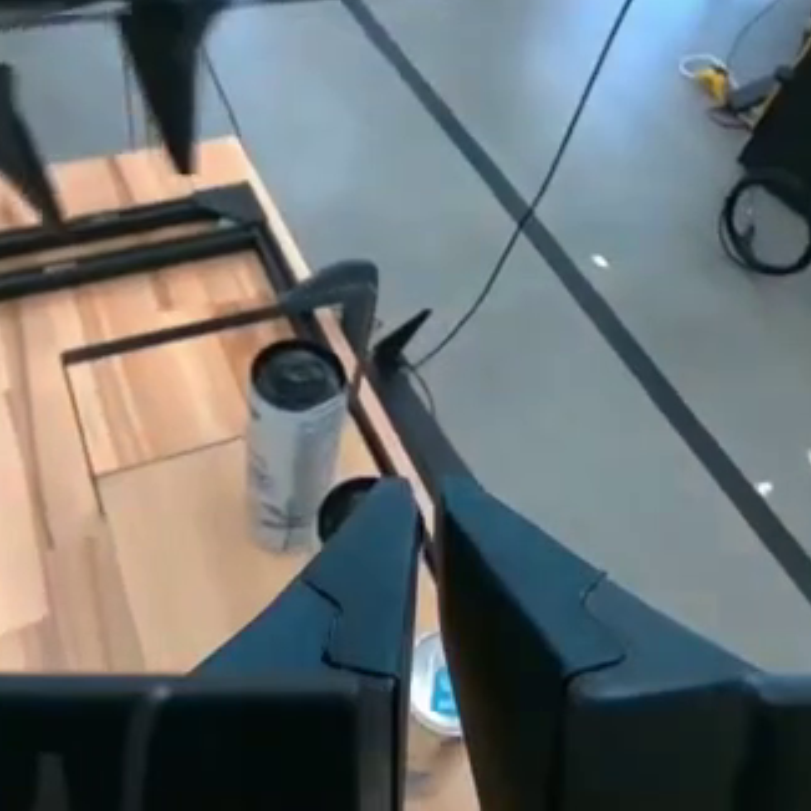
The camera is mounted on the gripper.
Edge to edge, the can near (297,371) spans 52 millimeters.
The distance from the camera to the can near (297,371) is 461 millimeters.
